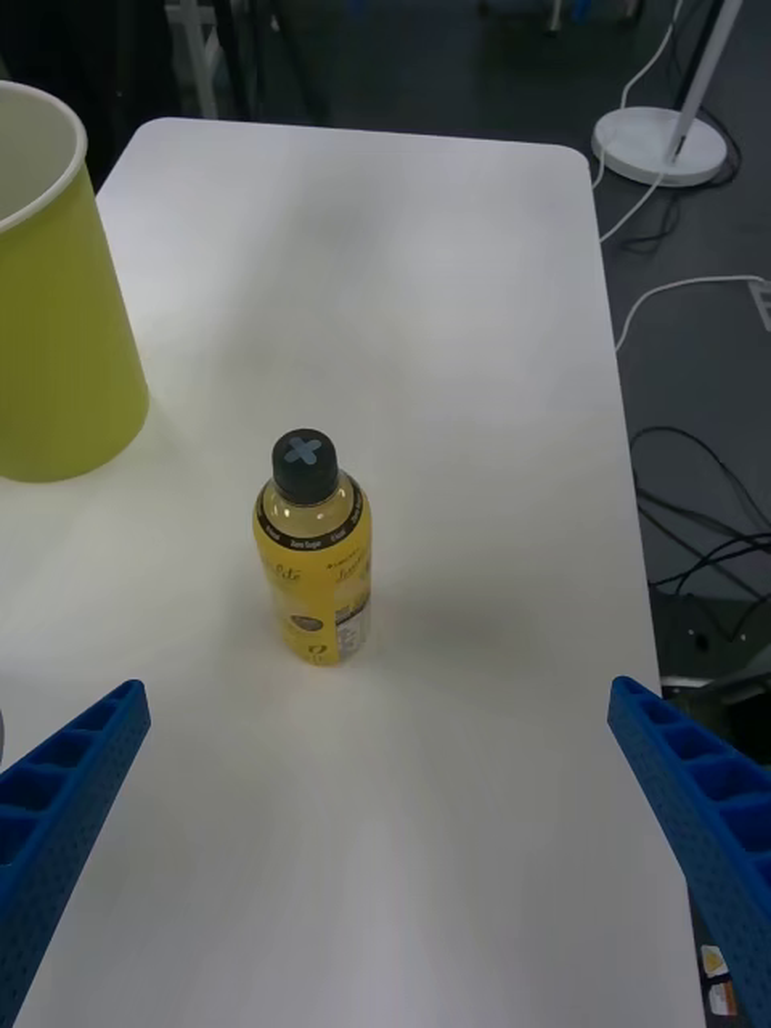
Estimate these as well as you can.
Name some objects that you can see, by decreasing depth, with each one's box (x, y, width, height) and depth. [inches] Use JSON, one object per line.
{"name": "white round stand base", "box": [593, 108, 135, 80], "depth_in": 88.1}
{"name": "black cable", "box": [618, 0, 126, 257], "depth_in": 82.3}
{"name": "black cable", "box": [630, 426, 141, 102], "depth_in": 58.4}
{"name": "black cable", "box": [636, 483, 106, 55], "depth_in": 56.5}
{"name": "black cable", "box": [649, 540, 119, 56], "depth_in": 51.5}
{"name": "black cable", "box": [681, 593, 53, 49], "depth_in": 40.8}
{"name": "yellow bottle", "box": [252, 429, 119, 236], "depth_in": 12.2}

